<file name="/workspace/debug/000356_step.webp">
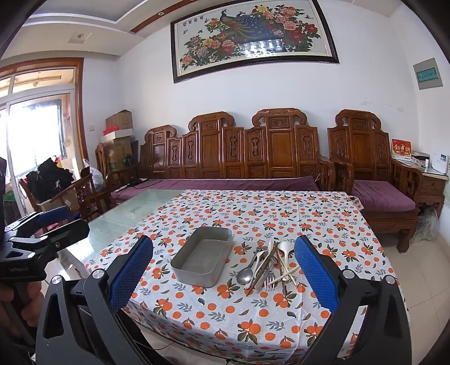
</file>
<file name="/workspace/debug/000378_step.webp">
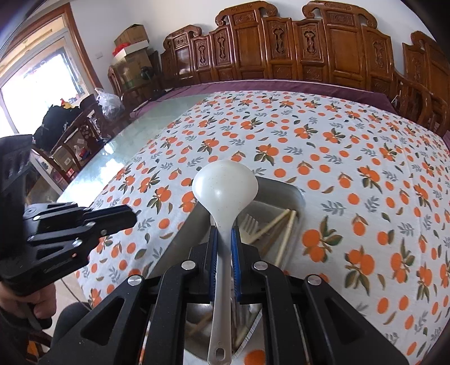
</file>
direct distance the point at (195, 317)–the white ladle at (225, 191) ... 16 cm.
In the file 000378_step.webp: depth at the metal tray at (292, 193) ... 19 cm.
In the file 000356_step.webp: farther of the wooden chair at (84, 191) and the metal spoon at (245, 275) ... The wooden chair.
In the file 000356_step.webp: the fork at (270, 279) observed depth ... 39 cm.
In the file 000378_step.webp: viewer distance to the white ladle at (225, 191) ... 13 cm.
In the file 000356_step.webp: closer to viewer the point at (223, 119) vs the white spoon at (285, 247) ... The white spoon at (285, 247).
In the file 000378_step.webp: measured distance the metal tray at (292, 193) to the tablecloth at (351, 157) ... 19 cm.
